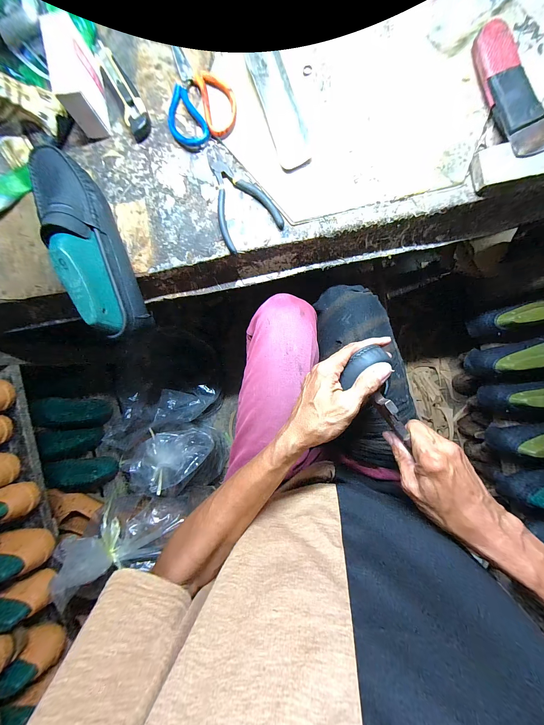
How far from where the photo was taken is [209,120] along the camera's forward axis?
36.8 centimetres

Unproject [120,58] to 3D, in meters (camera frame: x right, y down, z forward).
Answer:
(-0.240, -0.483, 0.386)

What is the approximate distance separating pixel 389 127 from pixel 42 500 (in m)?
0.996

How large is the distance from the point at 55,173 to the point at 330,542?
1.986ft

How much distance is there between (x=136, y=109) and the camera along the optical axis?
0.373m

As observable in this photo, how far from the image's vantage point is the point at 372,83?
349mm

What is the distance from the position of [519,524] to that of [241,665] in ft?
0.964

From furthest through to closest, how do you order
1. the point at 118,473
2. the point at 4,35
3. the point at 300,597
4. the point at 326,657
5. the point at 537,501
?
the point at 118,473
the point at 537,501
the point at 4,35
the point at 300,597
the point at 326,657

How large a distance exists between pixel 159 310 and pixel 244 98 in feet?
2.165

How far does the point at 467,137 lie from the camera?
341mm

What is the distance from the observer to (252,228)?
1.239 ft

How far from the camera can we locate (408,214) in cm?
35.4

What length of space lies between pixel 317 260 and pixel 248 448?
344mm

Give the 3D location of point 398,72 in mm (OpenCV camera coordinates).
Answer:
(182, -416, 348)

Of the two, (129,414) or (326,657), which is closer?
(326,657)

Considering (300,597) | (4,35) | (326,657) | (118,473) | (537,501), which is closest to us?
(326,657)

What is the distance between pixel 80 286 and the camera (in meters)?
0.306

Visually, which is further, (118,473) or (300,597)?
(118,473)

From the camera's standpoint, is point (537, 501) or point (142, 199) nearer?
point (142, 199)

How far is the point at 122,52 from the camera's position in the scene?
1.265 feet

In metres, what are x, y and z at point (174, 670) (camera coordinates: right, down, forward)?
(-0.076, 0.239, 0.189)

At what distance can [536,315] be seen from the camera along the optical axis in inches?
21.48

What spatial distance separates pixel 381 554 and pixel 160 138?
0.643m
